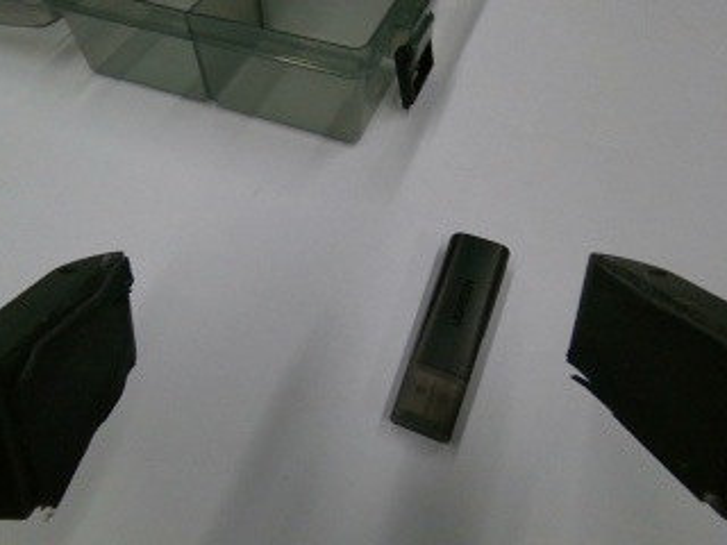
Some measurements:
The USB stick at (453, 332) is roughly 1.5 cm across.
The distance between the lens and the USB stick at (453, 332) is 13.7 cm.
